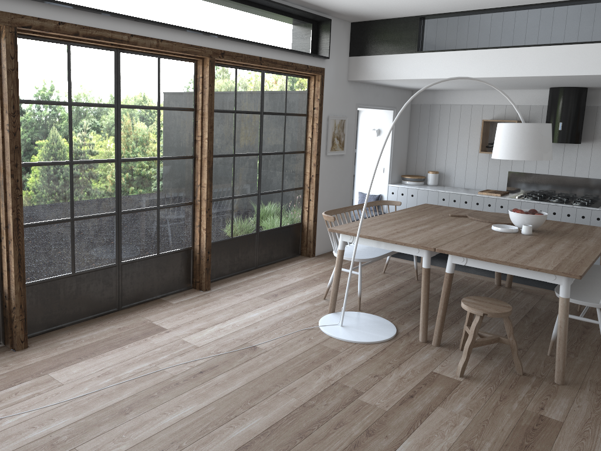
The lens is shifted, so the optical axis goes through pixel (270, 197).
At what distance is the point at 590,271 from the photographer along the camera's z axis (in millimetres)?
4404

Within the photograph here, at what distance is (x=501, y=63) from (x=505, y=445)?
3.88 metres

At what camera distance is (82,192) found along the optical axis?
13.1 feet

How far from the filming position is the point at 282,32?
5549 millimetres

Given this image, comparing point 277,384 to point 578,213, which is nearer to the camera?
point 277,384

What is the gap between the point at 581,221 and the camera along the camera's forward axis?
20.1 feet

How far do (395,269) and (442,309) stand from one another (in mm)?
2051

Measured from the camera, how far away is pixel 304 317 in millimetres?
4367

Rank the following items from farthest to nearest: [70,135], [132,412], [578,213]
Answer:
[578,213], [70,135], [132,412]

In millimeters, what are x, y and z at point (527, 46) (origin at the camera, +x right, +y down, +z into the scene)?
(2538, -1500, 5136)

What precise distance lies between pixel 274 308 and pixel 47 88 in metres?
2.54

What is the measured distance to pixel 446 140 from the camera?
7.65 meters

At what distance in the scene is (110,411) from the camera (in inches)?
114

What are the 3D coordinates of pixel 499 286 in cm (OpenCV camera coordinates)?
(239, 93, 541)

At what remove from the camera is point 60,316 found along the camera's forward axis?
3.96m

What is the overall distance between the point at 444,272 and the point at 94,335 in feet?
12.6

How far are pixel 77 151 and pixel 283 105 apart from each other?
253 centimetres

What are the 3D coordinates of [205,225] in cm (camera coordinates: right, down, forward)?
(-61, 26, 485)

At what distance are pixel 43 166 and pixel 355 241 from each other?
7.87ft

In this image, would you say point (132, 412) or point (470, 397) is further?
point (470, 397)

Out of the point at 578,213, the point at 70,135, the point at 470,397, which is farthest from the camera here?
the point at 578,213

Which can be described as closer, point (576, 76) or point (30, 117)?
point (30, 117)

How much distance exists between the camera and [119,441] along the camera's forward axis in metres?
2.64
